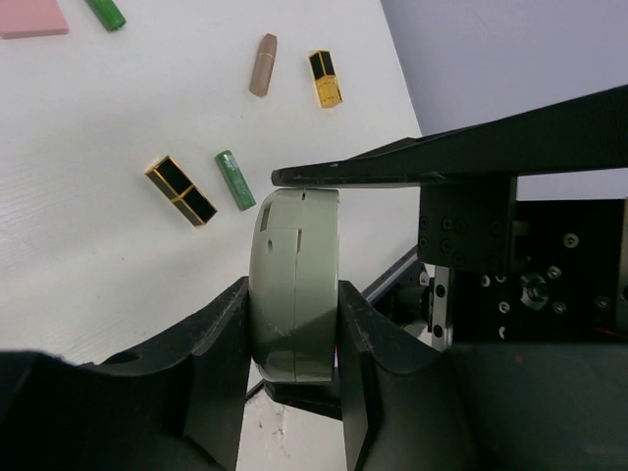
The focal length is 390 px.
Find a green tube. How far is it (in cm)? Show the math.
Position in the image: (226, 159)
Endpoints: (221, 152), (249, 208)
Apparent span = sqrt((249 - 221)^2 + (208 - 152)^2) = 63 px
Physical span: about 6.8 cm
Depth = focal length * physical span / apparent span = 390 * 6.8 / 63 = 42.1 cm
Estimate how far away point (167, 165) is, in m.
0.367
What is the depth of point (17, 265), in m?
0.299
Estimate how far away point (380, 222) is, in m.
0.616
